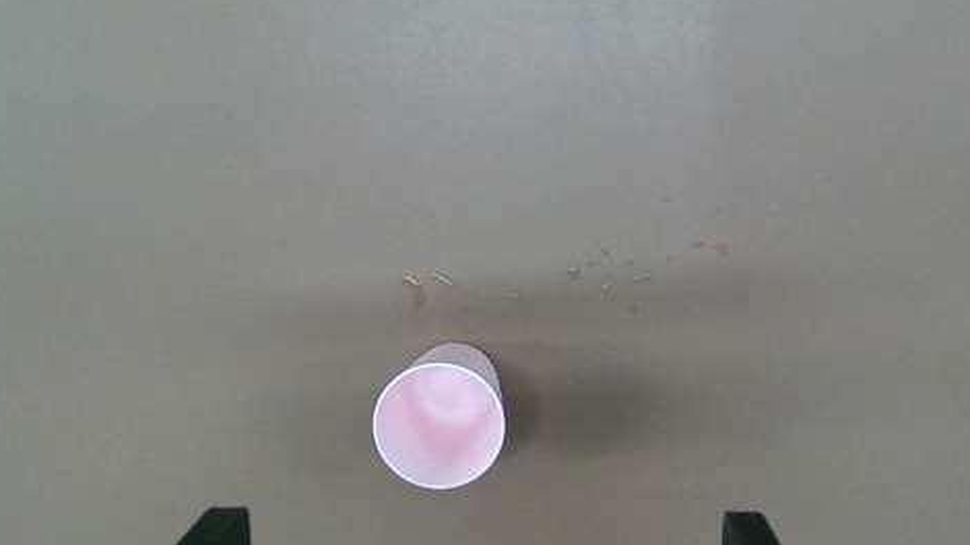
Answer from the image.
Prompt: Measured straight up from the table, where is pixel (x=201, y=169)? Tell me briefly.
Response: Its height is 0.0 cm.

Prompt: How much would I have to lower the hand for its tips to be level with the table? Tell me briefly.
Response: The drop is 37.1 cm.

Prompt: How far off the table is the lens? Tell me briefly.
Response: It's 52.5 cm up.

